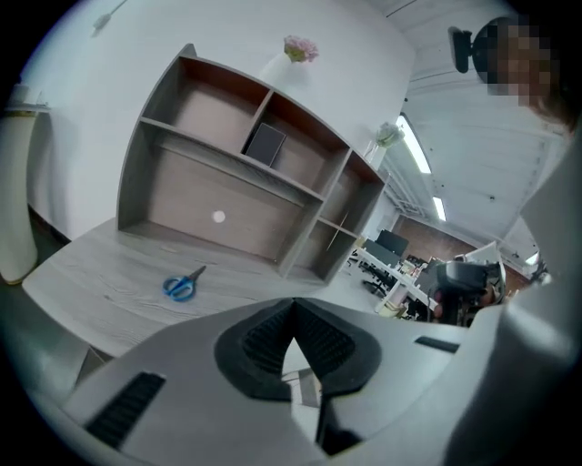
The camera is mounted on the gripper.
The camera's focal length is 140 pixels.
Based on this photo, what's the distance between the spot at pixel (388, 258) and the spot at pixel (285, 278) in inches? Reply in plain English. The distance separating the spot at pixel (388, 258) and the spot at pixel (285, 278) is roughly 92.0 inches.
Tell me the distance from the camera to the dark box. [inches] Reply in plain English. Along the camera's viewing axis, the dark box is 13.4 inches out.
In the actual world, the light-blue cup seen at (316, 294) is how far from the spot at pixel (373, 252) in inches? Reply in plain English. I'd need a view that shows the light-blue cup, and this one doesn't.
